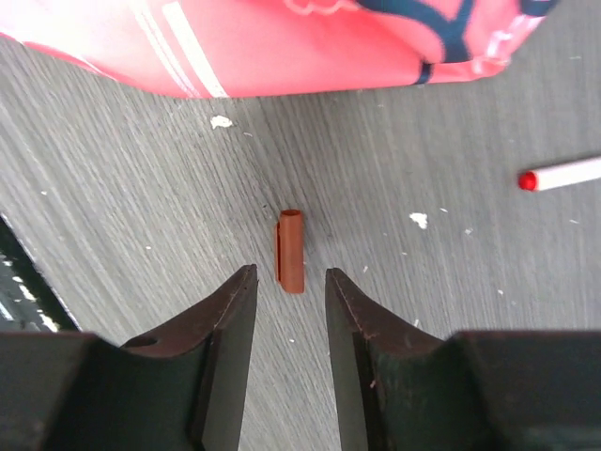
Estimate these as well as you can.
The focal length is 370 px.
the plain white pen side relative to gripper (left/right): Right
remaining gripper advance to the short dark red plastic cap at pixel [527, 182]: 1.9 in
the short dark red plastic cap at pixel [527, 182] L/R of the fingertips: Right
